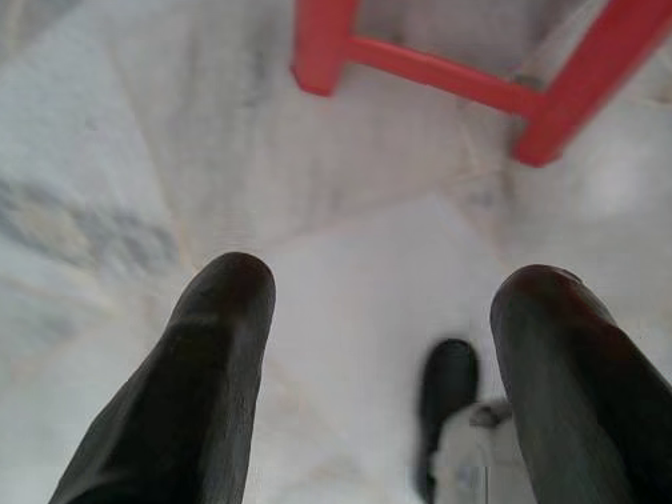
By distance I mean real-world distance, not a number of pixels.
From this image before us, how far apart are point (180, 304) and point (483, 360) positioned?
0.604m

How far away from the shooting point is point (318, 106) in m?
0.668

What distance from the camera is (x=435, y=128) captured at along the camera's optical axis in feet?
2.176

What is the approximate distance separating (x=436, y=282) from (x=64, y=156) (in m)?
0.479

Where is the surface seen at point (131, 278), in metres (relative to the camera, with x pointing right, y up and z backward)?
(-0.247, -0.032, -0.656)

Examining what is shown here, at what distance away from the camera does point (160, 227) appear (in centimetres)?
66.0

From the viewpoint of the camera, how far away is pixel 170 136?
0.669 meters

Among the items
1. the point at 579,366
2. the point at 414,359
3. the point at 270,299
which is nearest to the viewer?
the point at 579,366

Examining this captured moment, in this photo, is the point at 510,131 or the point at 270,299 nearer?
the point at 270,299

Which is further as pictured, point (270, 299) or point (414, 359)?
point (414, 359)

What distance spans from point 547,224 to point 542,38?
0.230m

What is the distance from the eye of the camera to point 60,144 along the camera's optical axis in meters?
0.672

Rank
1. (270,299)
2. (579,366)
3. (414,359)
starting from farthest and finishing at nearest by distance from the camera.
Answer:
1. (414,359)
2. (270,299)
3. (579,366)

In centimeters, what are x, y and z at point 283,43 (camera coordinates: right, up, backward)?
(-6.5, 25.6, -67.6)

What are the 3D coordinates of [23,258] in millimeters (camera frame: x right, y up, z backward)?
(-380, -8, -661)

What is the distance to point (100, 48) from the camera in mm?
681

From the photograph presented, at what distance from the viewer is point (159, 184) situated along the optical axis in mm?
664

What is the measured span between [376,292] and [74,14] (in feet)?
1.673

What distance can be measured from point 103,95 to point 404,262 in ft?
1.386

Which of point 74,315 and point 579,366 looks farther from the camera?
point 74,315

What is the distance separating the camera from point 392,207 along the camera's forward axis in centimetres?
65.7

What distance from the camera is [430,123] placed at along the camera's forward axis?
0.664 meters

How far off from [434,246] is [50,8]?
0.559 metres
